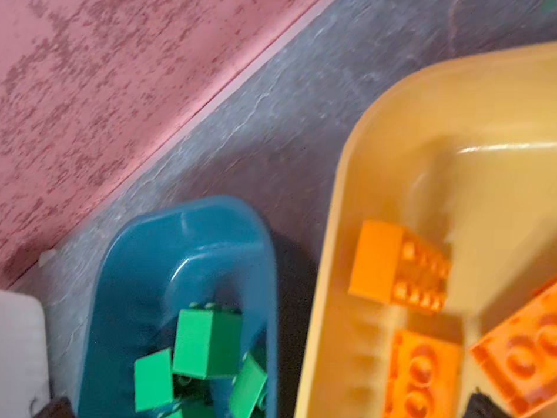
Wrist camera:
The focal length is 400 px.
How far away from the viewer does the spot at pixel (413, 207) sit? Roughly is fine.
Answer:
232 mm
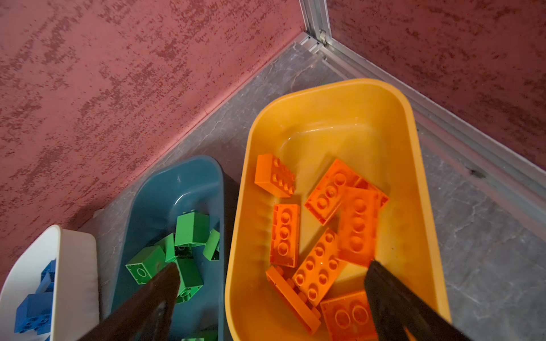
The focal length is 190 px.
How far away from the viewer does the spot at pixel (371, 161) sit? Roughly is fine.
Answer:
222 mm
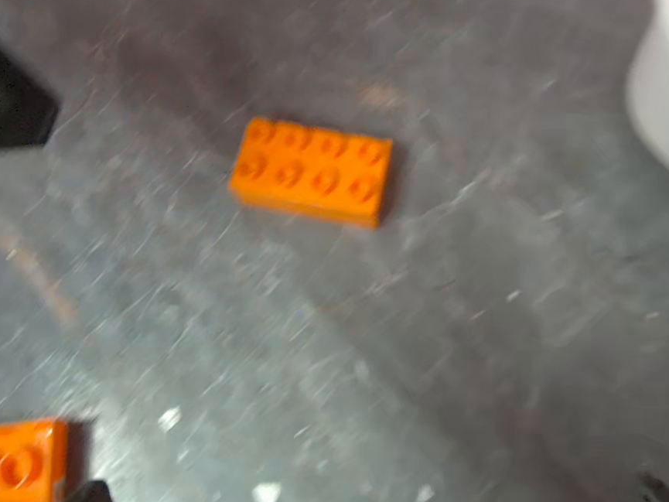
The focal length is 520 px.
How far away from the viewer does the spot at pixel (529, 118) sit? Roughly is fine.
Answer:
236 mm
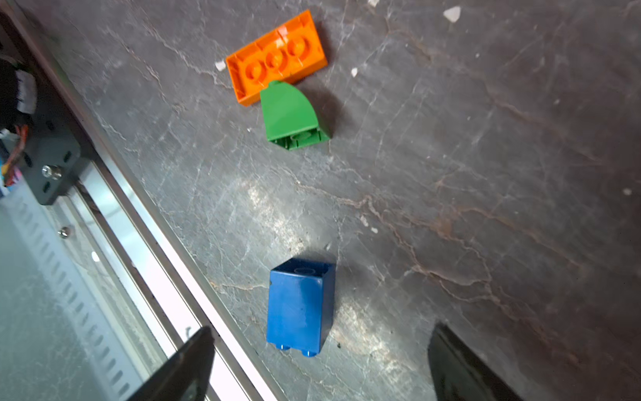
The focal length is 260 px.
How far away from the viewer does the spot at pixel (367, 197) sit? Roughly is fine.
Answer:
166 mm
